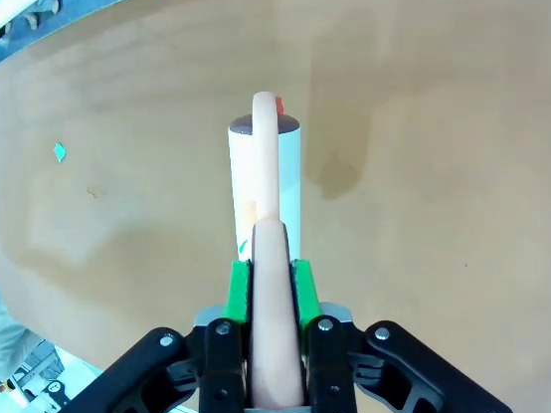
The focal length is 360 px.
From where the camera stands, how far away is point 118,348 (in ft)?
1.769

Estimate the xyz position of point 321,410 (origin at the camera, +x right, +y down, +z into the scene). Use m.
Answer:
(0.012, 0.053, 0.082)

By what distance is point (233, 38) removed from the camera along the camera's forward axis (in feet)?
0.959

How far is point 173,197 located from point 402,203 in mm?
234

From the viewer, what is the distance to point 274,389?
99 mm

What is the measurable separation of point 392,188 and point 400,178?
0.036 ft

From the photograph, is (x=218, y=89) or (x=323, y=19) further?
(x=218, y=89)

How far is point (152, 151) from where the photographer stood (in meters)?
0.367

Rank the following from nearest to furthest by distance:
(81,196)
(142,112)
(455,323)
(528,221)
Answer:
(528,221)
(455,323)
(142,112)
(81,196)

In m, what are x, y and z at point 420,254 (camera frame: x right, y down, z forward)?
(0.128, 0.042, 0.297)

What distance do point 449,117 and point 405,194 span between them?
0.240 ft

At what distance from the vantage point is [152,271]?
430 mm

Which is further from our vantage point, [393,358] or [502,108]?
[502,108]

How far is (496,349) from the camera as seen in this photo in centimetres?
29.8

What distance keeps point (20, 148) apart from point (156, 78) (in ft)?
1.061

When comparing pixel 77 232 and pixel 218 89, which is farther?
pixel 77 232

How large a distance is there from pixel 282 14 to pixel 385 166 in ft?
0.503

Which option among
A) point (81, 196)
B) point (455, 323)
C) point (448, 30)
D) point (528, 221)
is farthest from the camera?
point (81, 196)

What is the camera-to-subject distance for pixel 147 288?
448 mm

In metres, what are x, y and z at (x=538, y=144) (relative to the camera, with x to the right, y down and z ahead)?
(0.209, -0.048, 0.228)

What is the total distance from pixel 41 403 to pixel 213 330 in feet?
2.951

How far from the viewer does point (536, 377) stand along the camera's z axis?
0.945ft

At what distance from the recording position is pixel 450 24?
0.225 m
